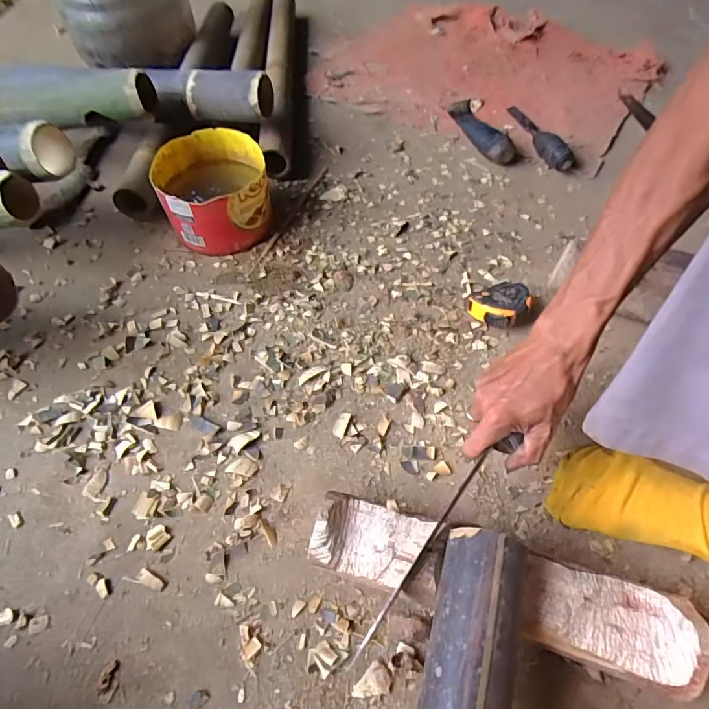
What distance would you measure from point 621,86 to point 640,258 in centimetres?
70.2

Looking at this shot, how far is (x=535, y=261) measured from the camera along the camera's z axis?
64.1cm

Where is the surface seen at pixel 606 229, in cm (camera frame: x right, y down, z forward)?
(19.1, -9.5, 35.3)

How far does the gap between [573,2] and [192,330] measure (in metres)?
1.205

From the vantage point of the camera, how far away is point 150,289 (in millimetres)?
624

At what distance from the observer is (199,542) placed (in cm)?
44.4

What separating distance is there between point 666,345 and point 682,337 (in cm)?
1.0

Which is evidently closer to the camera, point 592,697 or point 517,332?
point 592,697

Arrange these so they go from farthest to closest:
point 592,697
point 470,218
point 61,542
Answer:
point 470,218
point 61,542
point 592,697

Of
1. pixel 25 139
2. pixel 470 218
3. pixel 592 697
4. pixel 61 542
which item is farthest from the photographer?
pixel 470 218

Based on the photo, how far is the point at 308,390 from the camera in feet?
1.756

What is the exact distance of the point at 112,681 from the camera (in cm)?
38.1

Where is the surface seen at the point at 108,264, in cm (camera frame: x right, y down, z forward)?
(-34.2, -12.5, 64.8)

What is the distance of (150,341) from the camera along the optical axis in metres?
0.571

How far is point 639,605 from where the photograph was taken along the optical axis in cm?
37.2

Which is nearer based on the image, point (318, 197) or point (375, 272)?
point (375, 272)

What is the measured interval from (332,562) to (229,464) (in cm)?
15.6

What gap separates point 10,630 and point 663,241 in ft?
2.012

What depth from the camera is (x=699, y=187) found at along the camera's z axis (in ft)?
1.047

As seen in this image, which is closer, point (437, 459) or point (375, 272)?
point (437, 459)

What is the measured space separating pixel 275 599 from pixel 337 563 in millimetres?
74

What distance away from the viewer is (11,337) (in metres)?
0.575

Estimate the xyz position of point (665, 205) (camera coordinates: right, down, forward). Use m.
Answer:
(0.219, -0.105, 0.328)
